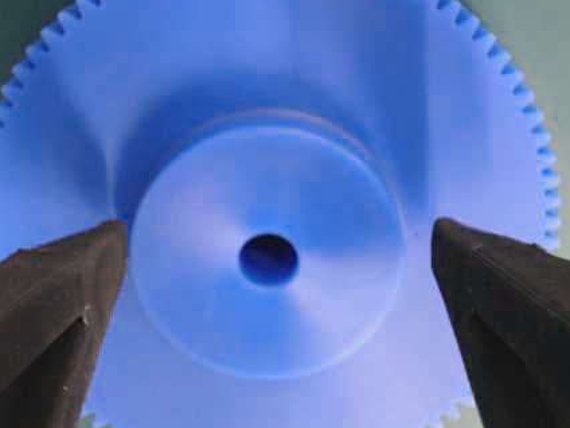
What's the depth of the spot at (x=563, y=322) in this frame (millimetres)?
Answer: 102
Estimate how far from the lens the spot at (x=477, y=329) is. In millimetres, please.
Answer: 141
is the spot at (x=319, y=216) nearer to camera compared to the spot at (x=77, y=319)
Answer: No.
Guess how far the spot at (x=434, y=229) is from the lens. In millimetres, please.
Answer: 161
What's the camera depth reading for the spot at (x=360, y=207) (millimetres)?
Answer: 176
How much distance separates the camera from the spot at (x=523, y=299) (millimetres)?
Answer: 114
